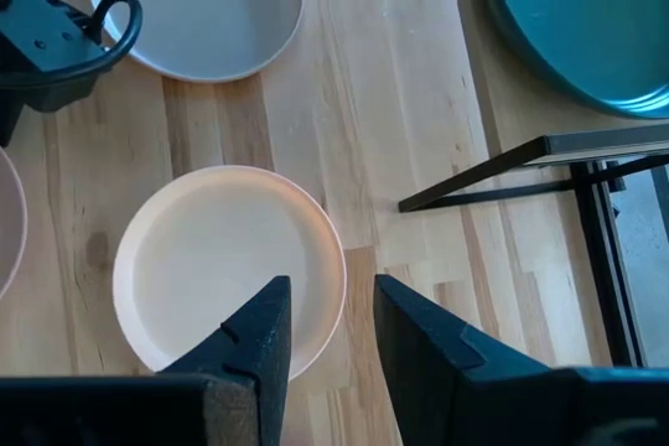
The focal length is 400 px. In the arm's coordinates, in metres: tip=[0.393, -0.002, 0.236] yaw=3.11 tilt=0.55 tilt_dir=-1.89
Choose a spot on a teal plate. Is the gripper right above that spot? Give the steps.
Teal plate: at (602, 45)
Spot straight below the gripper: (261, 292)
Error right in the picture ≈ 0.207 m
Error up in the picture ≈ 0.159 m
Picture right, in the arm's axes = (cos(yaw), sin(yaw)) = (cos(3.11), sin(3.11)) = (-1.000, 0.032)
Picture up, in the arm's axes = (-sin(yaw), cos(yaw)) = (-0.032, -1.000)
Move = error right · picture right + error up · picture up = 0.207 · (-1.000, 0.032) + 0.159 · (-0.032, -1.000) = (-0.212, -0.152) m
Goal = tip + move = (0.393, -0.002) + (-0.212, -0.152) = (0.181, -0.154) m
Distance to move = √((-0.212)² + (-0.152)²) = 0.261 m
Lined up (within 0.02 m)? 0.261 ≥ 0.02, so no
